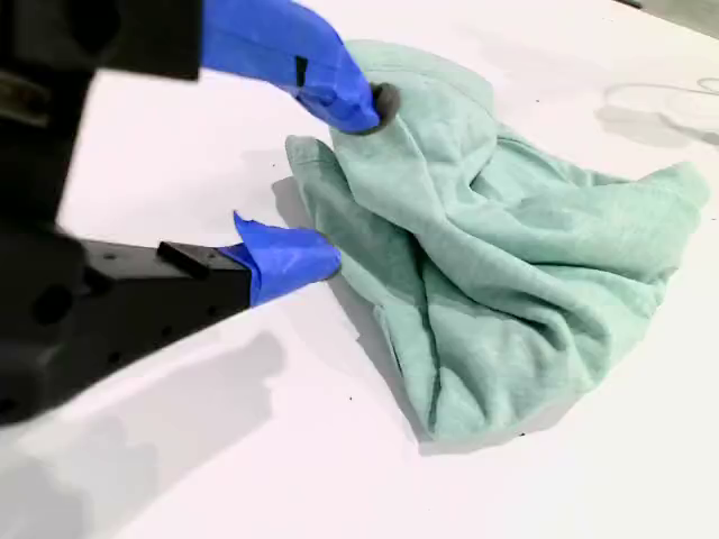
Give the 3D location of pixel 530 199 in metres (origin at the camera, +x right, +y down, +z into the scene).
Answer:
(0.054, -0.024, 0.178)

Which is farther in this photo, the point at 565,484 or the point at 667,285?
the point at 667,285

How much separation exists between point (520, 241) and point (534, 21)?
0.323 m

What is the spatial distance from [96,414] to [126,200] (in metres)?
0.090

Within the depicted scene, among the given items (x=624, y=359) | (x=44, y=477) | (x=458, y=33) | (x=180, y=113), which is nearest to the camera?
(x=44, y=477)

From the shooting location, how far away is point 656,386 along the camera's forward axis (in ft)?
0.502

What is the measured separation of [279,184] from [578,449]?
5.83 inches

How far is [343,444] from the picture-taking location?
126 mm

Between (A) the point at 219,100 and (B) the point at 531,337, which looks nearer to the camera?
(B) the point at 531,337

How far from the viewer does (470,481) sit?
4.88 inches

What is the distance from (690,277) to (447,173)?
11.2 cm

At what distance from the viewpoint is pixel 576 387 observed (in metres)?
0.126

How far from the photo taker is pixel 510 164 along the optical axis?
0.203 m

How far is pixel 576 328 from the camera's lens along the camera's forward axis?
0.131 m

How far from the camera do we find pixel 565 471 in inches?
5.10

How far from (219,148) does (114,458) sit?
14.2cm

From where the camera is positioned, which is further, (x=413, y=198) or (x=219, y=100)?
(x=219, y=100)

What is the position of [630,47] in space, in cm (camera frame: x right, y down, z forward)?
(18.9, -18.0, 38.1)

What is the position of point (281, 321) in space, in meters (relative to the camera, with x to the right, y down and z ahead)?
(-0.032, 0.021, 0.150)

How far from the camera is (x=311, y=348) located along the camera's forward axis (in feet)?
0.475

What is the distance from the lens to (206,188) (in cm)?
19.1

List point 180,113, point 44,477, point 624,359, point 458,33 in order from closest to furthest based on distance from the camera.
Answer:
point 44,477 → point 624,359 → point 180,113 → point 458,33
